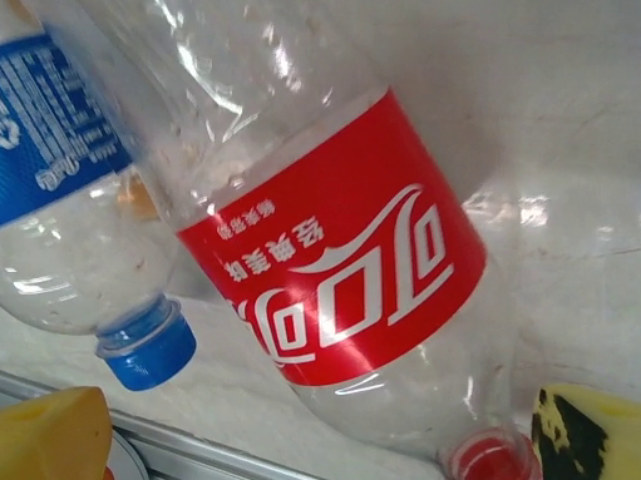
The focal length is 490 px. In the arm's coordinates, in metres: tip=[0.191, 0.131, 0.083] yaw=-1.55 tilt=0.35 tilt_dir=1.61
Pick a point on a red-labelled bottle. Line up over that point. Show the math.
Red-labelled bottle: at (330, 256)
Where the gripper would land: (340, 365)
Gap right in the image ≈ -0.004 m
Gap up in the image ≈ 0.024 m
Image right, in the arm's axes = (cos(yaw), sin(yaw)) = (cos(-1.55), sin(-1.55)) = (0.021, -1.000)
Image up, in the arm's axes = (-sin(yaw), cos(yaw)) = (1.000, 0.021)
Move = gap right * image right + gap up * image up = -0.004 * (0.021, -1.000) + 0.024 * (1.000, 0.021) = (0.024, 0.005) m
Goal = tip + move = (0.191, 0.131) + (0.024, 0.005) = (0.215, 0.136) m
Distance to move = sqrt(0.024^2 + 0.005^2) = 0.025 m
Lined up before moving (within 0.02 m)? 0.025 >= 0.02, so no
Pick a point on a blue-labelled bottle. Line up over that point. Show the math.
Blue-labelled bottle: at (5, 135)
Where the gripper would land: (340, 365)
Gap right in the image ≈ -0.093 m
Gap up in the image ≈ 0.039 m
Image right, in the arm's axes = (cos(yaw), sin(yaw)) = (cos(-1.55), sin(-1.55)) = (0.021, -1.000)
Image up, in the arm's axes = (-sin(yaw), cos(yaw)) = (1.000, 0.021)
Move = gap right * image right + gap up * image up = -0.093 * (0.021, -1.000) + 0.039 * (1.000, 0.021) = (0.037, 0.094) m
Goal = tip + move = (0.191, 0.131) + (0.037, 0.094) = (0.228, 0.225) m
Distance to move = sqrt(0.037^2 + 0.094^2) = 0.101 m
Lined up before moving (within 0.02 m)? 0.101 >= 0.02, so no
